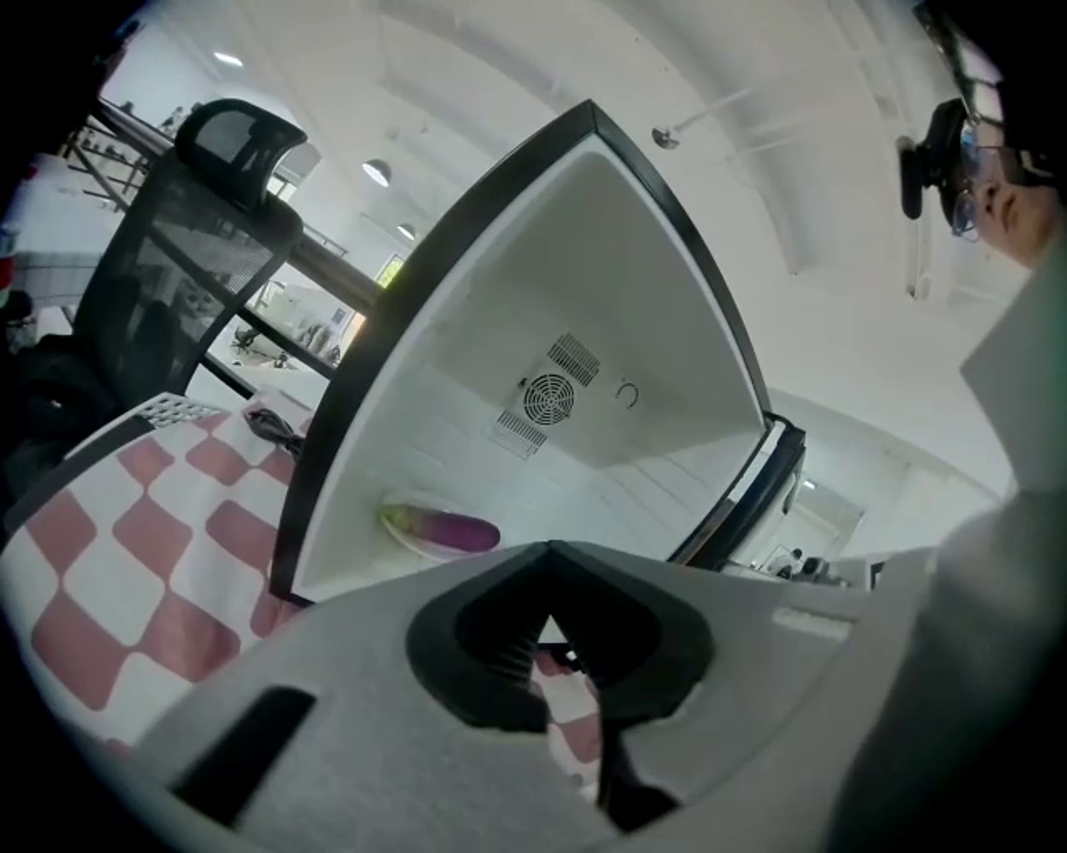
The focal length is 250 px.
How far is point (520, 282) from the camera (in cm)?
32.4
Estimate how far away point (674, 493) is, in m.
0.356
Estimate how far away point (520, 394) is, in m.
0.389
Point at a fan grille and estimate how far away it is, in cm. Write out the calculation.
Position in the image: (547, 402)
Endpoints: (522, 399), (574, 399)
Span in pixels = 574 - 522 = 52 px
Actual span ≈ 8.8 cm
Distance from the camera = focal length · actual span / span in pixels = 250 · 8.8 / 52 = 42.3 cm
